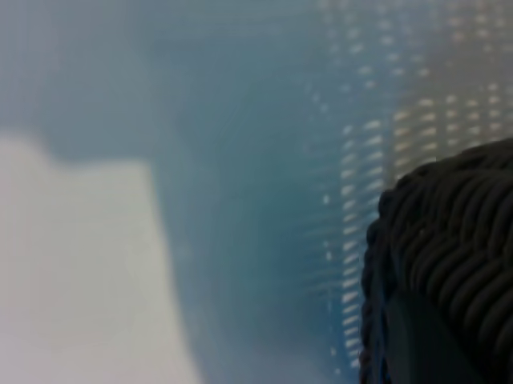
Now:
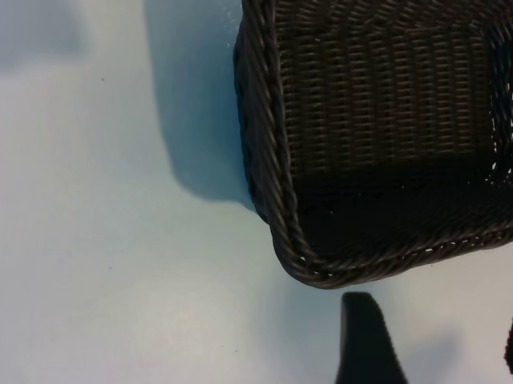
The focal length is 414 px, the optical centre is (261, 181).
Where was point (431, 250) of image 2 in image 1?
out of view
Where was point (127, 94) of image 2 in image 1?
out of view
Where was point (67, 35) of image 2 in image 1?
out of view
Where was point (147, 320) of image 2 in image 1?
out of view
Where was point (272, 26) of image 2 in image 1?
moved
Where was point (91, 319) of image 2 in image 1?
out of view
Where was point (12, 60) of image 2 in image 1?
out of view
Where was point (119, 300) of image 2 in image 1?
out of view
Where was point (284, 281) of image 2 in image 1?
out of view
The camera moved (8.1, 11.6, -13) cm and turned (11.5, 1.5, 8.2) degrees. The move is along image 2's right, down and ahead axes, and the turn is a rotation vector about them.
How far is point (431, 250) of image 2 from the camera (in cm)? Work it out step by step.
In image 1: out of view, so can't triangulate
Estimated depth ≈ 17.7 cm
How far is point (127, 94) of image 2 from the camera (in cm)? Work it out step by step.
In image 1: out of view, so can't triangulate
Estimated depth ≈ 17.1 cm
